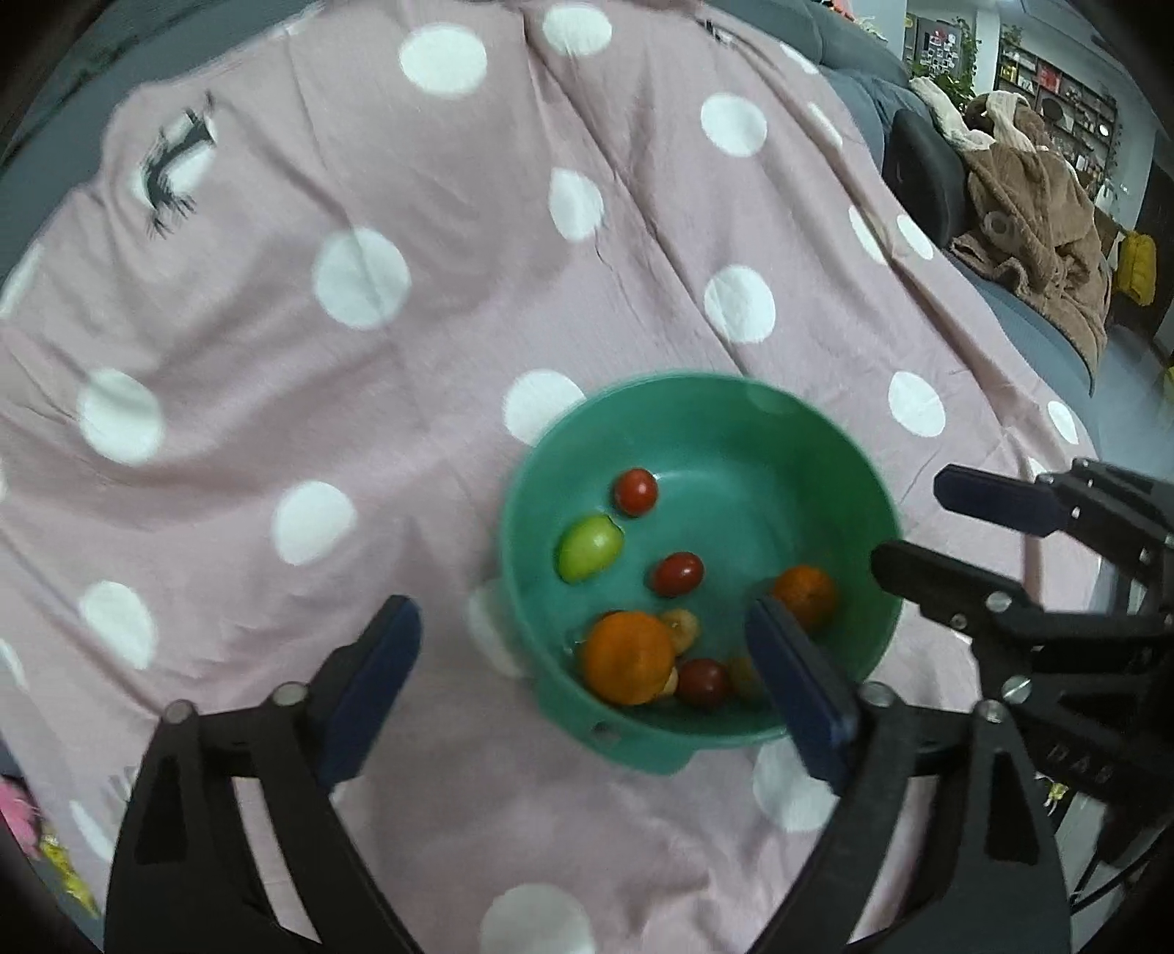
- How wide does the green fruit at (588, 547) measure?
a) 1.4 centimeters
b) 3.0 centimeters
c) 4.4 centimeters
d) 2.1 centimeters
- c) 4.4 centimeters
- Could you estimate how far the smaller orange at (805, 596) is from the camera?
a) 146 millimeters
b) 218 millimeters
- b) 218 millimeters
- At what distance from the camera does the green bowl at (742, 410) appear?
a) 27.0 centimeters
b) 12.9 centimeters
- a) 27.0 centimeters
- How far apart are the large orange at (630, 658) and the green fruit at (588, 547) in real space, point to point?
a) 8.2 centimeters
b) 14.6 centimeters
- a) 8.2 centimeters
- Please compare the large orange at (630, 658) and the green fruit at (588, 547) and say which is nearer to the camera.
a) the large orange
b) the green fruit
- a) the large orange
